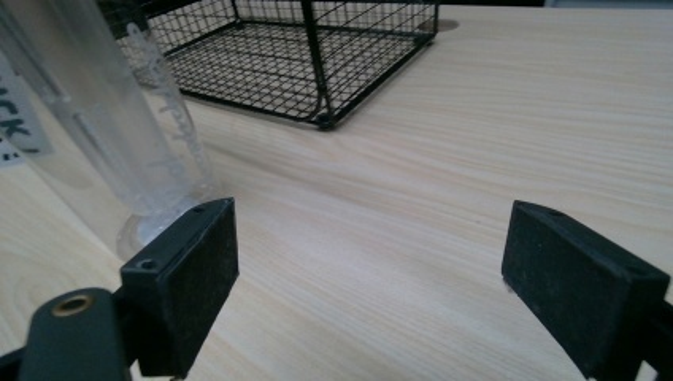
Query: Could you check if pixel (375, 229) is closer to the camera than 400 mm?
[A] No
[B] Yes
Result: B
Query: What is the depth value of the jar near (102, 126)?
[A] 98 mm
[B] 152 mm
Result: B
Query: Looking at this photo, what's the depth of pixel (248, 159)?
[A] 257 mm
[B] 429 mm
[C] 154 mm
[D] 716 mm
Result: A
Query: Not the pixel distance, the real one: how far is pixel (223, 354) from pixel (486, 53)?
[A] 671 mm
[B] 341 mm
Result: B
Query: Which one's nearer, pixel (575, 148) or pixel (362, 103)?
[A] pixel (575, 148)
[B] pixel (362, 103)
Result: A
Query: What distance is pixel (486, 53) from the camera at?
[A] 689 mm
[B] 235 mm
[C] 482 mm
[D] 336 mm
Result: D
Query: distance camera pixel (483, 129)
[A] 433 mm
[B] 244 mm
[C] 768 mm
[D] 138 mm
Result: B
